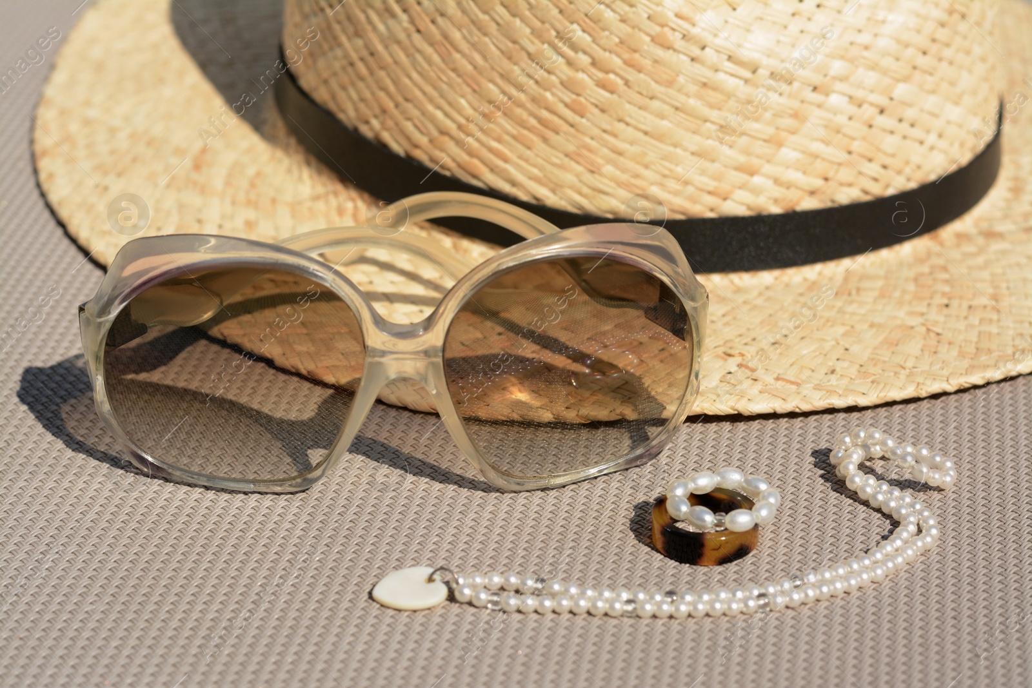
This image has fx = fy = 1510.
Say which is physically larger, the sunglasses @ (327, 347) or the white shell pendant @ (410, 590). Answer: The sunglasses is the larger one.
Measure the brown marbled ring @ (704, 541) for me, longest side. Answer: 2.3 cm, roughly.
Can the hand, opened 8.9 cm, get around the oversized sunglasses lens @ (235, 373)? Answer: Yes
What distance is the sunglasses nose bridge @ (402, 363) from the camera at? Answer: Roughly 34.2 cm from the viewpoint.
I'd like to know the distance between the pearl necklace @ (736, 598) and the sunglasses @ (327, 347). Answer: 11.0 cm
how long is the sunglasses nose bridge @ (402, 363) Answer: It's about 1.6 cm long.
what is distance of the pearl necklace @ (736, 598) to the camera Answer: The pearl necklace @ (736, 598) sits about 32.2 cm away.
The white shell pendant @ (410, 590) is how far from the camera? Answer: It's roughly 32.5 cm from the lens.
